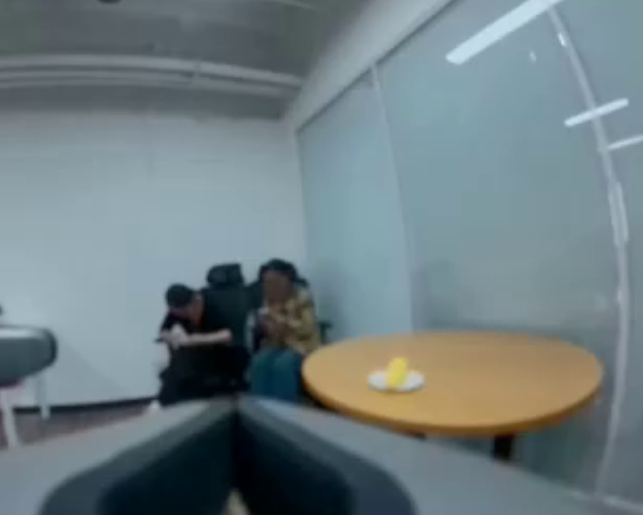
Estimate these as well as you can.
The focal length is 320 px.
Question: Identify whichever of the point at (x=313, y=147) and the spot @ (x=398, y=371) lies farther from the camera.
Answer: point at (x=313, y=147)

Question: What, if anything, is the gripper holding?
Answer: The gripper does not appear to be holding anything.

Question: Tell me the distance from the viewpoint to the point at (x=321, y=208). Measure in meters. Just the number.
Answer: 2.67

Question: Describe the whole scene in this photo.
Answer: Two people sit side by side against a white wall in an indoor room, near a round wooden table with a small yellow item on a white plate. Frosted glass panels line the right side, and the dark jaws of a gripper show at the bottom.

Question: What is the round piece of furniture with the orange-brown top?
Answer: A wooden table

Question: Give me the range from the camera to the point at (x=451, y=315). Measure in meters. Just the number.
Answer: 1.68

Question: Quick check: how far is the point at (x=11, y=88) from the spot @ (x=398, y=371), in meters? Just the number.
Answer: 3.61

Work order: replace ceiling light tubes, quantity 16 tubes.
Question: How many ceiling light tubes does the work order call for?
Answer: The work order calls for 16 tubes.

